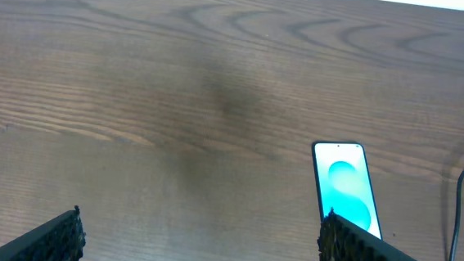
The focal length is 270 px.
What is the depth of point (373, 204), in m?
0.358
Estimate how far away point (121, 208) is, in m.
0.347
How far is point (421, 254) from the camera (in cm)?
34.5
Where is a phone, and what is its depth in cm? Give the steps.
Location: (344, 186)
Edges: (317, 196), (370, 185)
Apparent span = sqrt((370 - 317)**2 + (196 - 185)**2) = 54 px
Real span ~ 7.7 cm
Distance = focal length * real span / apparent span = 270 * 7.7 / 54 = 38.5 cm
